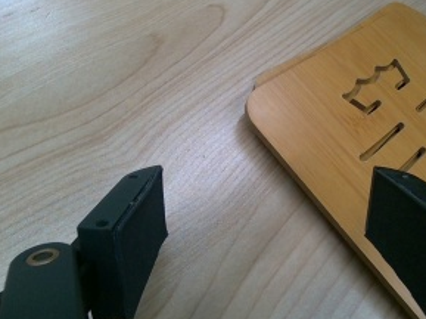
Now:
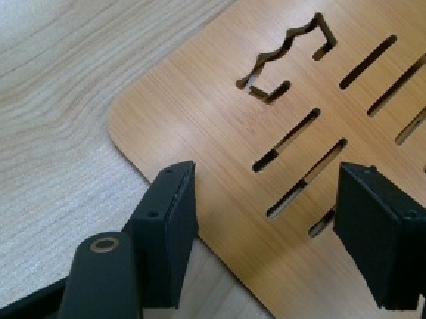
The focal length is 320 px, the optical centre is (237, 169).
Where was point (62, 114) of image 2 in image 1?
[139, 154]
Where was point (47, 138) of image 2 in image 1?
hidden
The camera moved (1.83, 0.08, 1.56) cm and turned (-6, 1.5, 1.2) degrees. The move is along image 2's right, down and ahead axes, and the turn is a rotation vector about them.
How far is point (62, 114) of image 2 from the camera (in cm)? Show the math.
Match in image 1: (139, 154)
Lens distortion: small
With the camera's turn undone = (139, 154) rotated by (6, -1.5, -1.2) degrees = (128, 122)
Shift in x = 128 - 62 = 66 px
Pixels from centre = 128 - 237 = -109 px
Depth = (focal length * move right - pixels from centre * move ahead) / shift = (320 * 1.83 - (-109) * 1.56) / 66 = (585.6 - (-170.04)) / 66 = 755.64 / 66 = 11.4 cm
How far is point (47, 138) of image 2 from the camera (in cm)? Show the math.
Match in image 1: hidden, so can't triangulate
Depth by eye ≈ 11.0 cm
